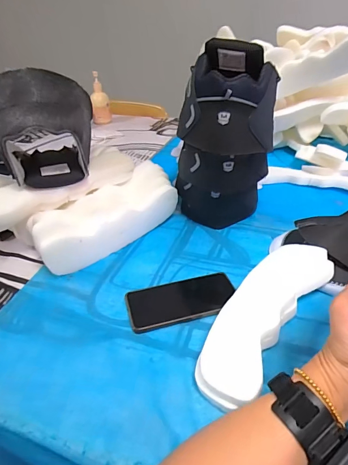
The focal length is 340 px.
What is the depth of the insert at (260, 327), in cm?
44.7
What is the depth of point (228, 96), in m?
0.486
